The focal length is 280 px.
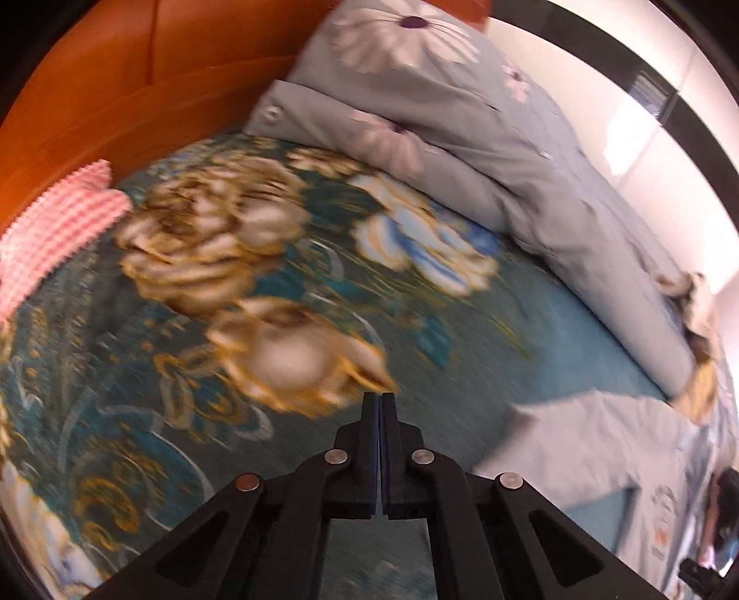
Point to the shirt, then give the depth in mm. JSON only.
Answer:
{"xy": [591, 443], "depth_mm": 192}

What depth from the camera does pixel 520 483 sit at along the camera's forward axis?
6.1 centimetres

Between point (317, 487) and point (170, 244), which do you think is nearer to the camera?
point (317, 487)

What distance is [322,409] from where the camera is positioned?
175mm

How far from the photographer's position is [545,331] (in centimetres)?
26.4

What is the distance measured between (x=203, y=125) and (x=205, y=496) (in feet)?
1.426

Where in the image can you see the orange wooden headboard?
(139, 69)

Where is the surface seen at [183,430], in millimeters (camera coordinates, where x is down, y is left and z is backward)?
(67, 118, -140)

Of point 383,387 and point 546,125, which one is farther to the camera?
point 546,125

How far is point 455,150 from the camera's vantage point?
0.959ft

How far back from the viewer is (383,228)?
0.923 ft

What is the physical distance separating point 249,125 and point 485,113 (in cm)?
32.7

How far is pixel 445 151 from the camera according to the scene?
0.995ft

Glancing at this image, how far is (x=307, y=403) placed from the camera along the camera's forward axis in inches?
6.87

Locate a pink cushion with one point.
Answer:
[60,231]

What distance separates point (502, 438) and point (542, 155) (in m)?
0.353

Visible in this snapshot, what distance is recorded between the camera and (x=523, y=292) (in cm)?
28.7

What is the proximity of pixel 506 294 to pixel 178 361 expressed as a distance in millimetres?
303

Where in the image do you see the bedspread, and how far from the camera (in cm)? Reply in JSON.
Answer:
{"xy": [277, 286], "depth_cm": 21.4}

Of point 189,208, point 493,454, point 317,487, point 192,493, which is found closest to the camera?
point 317,487

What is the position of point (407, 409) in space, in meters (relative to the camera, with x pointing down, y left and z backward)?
(0.059, -0.023, -0.189)
